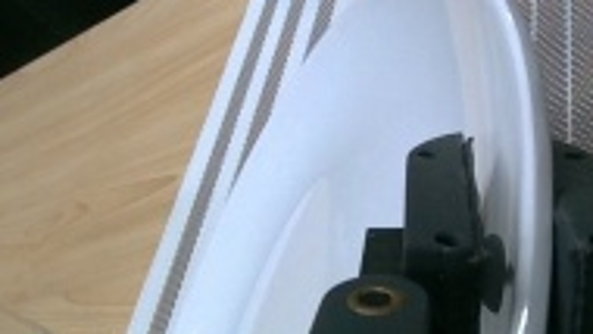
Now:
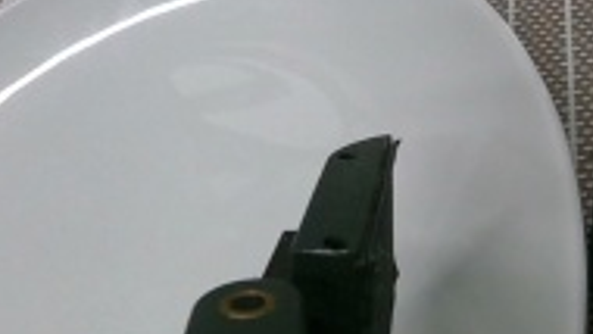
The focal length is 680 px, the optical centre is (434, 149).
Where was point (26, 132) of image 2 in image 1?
[307, 273]
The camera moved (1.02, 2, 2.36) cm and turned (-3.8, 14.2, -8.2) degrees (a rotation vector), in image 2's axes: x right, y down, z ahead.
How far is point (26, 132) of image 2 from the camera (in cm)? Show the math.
Same point in image 1: (307, 273)
Lens distortion: small
Corrected for the turn = (307, 273) rotated by (3.8, -14.2, 8.2) degrees = (108, 202)
Disparity in x = 108 - 26 = 82 px
Pixels from centre = 108 - 434 = -326 px
Depth = (focal length × move right - pixels from centre × move ahead) / disparity = (680 × 1.02 - (-326) × 2.36) / 82 = (693.6 - (-769.36)) / 82 = 1462.96 / 82 = 17.8 cm
